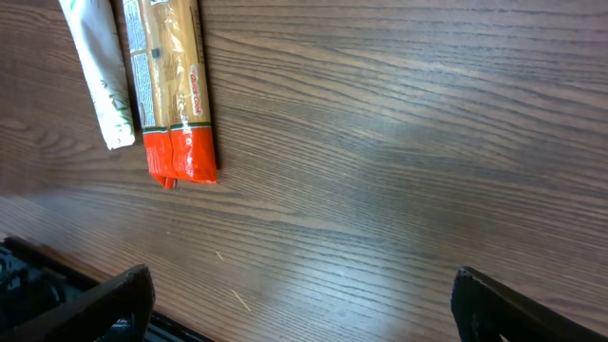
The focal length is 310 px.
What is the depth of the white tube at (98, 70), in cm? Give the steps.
Real size ≈ 4.2 cm
Endpoints: (85, 75), (123, 63)
Size in the image = sqrt((123 - 85)^2 + (75 - 63)^2) = 40 px
Distance from the camera = focal length * real size / size in the image = 310 * 4.2 / 40 = 32.5 cm
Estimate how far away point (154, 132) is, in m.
0.319
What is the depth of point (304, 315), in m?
0.339
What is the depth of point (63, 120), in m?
0.422
